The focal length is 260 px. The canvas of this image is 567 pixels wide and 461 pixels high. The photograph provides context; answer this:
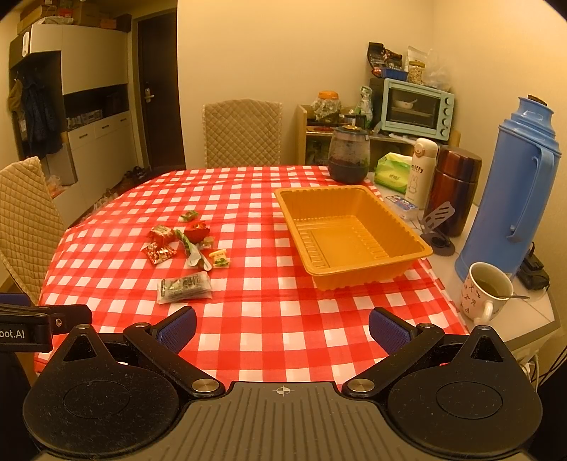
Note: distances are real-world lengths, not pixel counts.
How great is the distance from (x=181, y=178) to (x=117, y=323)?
1.936ft

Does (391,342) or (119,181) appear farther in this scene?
(119,181)

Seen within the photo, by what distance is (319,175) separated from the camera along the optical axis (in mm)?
810

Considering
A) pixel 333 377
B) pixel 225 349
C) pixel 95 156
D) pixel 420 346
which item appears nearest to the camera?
pixel 420 346

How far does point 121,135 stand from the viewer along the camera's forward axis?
8.130 feet

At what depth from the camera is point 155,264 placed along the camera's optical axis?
448 mm

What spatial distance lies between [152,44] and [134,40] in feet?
0.881

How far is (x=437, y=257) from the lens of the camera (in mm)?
476

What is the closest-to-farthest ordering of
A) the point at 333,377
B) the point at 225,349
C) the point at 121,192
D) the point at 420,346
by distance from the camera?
the point at 420,346 < the point at 333,377 < the point at 225,349 < the point at 121,192

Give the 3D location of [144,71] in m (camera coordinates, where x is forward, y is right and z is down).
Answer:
(2.452, -1.719, -2.162)

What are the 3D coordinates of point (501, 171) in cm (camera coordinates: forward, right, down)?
(30.1, 34.7, -11.6)

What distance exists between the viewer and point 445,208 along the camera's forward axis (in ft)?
1.562

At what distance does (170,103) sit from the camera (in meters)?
2.705

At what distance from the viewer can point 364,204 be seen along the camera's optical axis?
0.564 meters

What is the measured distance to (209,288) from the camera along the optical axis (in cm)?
38.1

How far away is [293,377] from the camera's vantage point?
282 millimetres

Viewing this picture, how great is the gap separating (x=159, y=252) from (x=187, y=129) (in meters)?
1.342

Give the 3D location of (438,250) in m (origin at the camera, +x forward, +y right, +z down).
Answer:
(0.489, 0.327, 0.011)

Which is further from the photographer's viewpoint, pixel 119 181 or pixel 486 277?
pixel 119 181

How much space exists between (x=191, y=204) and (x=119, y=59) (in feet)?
9.783

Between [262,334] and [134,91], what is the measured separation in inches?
135.09

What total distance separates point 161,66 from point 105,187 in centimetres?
160.8

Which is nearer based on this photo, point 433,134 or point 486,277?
point 486,277
